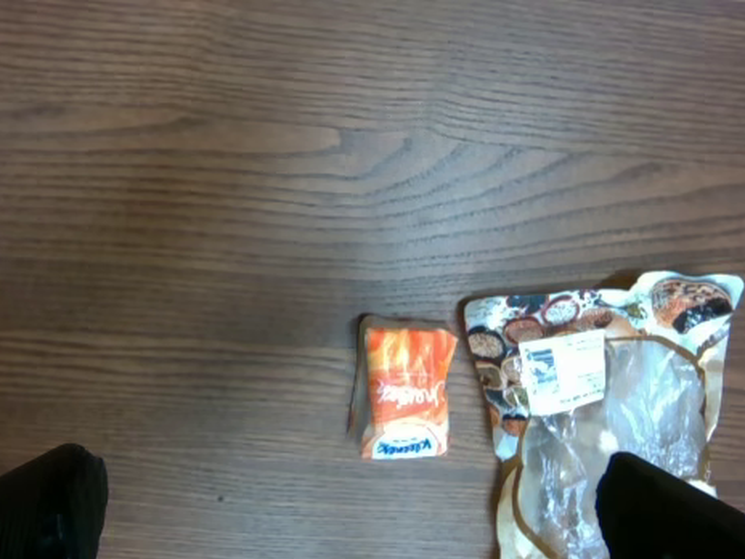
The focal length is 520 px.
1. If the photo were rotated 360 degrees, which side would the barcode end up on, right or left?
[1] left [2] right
2
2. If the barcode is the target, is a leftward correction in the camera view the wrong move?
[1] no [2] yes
2
